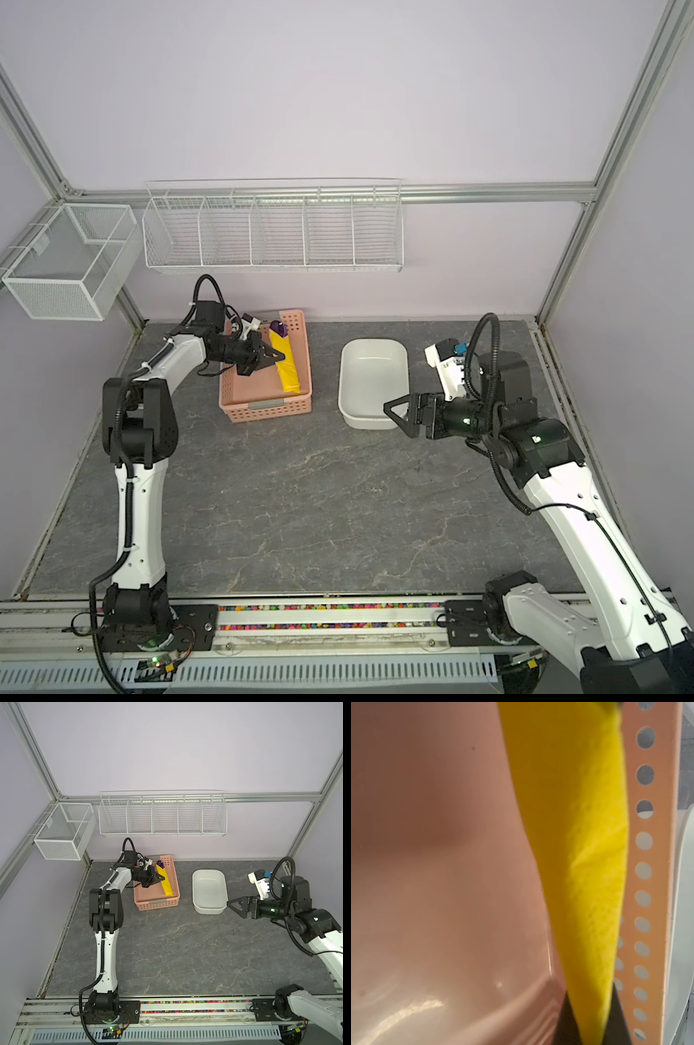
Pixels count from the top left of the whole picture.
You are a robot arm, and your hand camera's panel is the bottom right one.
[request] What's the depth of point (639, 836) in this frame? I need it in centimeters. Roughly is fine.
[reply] 11 cm.
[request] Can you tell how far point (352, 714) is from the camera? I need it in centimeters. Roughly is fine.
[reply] 9 cm.
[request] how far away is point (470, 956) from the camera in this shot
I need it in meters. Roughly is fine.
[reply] 0.14 m.
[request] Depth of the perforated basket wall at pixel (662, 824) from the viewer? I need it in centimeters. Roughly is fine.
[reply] 10 cm.
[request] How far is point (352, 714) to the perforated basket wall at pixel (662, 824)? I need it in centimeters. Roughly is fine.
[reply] 12 cm.
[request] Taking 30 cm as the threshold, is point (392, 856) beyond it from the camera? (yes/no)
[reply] No.
